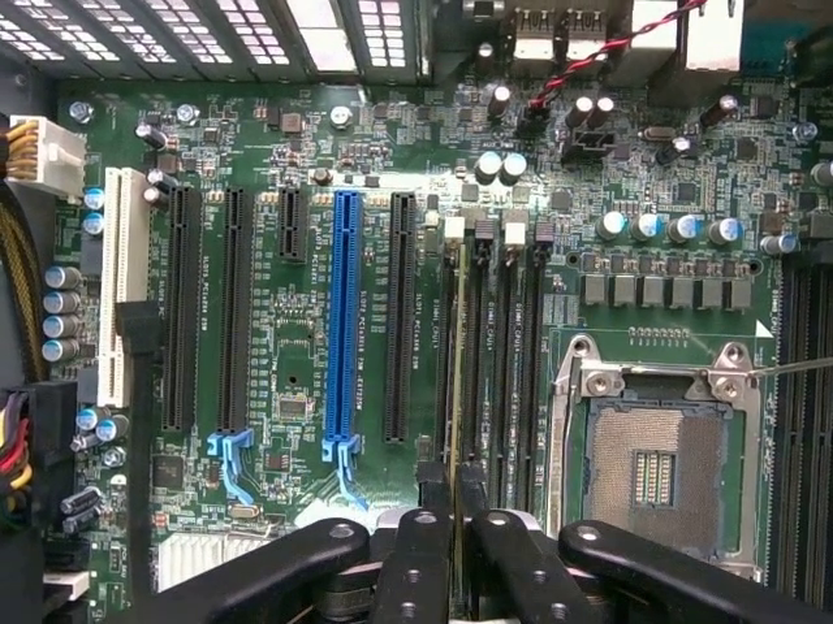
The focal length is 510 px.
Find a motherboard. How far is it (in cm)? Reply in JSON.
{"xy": [395, 282], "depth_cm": 18.2}
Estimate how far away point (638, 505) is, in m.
0.187
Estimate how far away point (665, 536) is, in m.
0.186
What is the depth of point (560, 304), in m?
0.189
